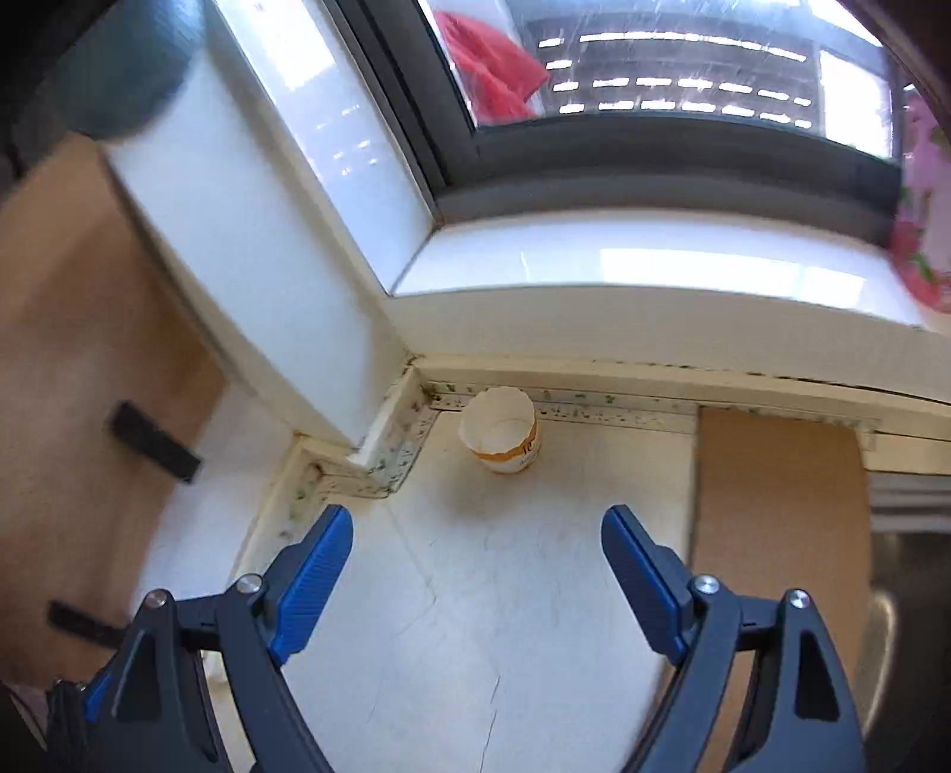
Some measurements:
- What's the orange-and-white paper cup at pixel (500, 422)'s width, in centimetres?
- Maybe 6.6 centimetres.
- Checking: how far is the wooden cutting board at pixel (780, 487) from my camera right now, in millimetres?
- About 190 millimetres from the camera.
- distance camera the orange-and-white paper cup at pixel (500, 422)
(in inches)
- It's 10.4 inches away.
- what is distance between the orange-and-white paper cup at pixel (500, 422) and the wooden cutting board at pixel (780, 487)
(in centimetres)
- Around 22.0 centimetres, point to point.
